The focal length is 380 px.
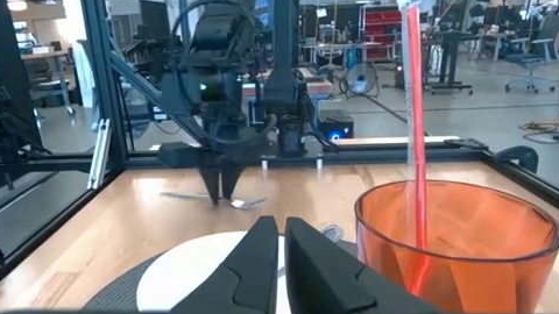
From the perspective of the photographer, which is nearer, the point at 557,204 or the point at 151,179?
the point at 557,204

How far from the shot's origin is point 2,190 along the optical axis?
2473 mm

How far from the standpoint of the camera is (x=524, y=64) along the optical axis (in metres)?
4.501

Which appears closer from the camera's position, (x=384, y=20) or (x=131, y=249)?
(x=131, y=249)

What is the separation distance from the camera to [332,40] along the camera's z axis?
4.481 m

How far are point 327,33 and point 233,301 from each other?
466.9cm

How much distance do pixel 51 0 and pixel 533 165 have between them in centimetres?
451.5

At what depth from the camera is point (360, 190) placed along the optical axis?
65.9 centimetres

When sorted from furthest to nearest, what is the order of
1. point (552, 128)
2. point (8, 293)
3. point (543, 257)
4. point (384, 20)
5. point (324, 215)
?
point (384, 20) > point (552, 128) > point (324, 215) > point (8, 293) > point (543, 257)

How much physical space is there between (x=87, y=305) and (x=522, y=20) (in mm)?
5261

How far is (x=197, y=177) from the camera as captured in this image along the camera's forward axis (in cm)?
72.0

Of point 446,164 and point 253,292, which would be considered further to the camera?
point 446,164

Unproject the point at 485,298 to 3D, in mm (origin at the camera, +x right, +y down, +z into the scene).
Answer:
(87, 61, 166)

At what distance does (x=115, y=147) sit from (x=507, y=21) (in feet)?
16.120

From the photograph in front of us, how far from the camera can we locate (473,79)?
15.117ft

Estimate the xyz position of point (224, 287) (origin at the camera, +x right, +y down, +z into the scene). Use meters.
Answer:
(-0.010, 0.023, 0.065)

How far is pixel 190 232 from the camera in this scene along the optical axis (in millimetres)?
515

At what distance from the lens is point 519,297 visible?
0.167 m

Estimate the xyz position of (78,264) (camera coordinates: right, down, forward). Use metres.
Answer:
(-0.243, 0.130, 0.428)

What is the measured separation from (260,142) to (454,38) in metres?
4.643

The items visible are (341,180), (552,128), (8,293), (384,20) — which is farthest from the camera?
(384,20)

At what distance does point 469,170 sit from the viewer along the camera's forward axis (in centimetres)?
73.2

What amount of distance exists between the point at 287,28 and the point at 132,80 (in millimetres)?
328
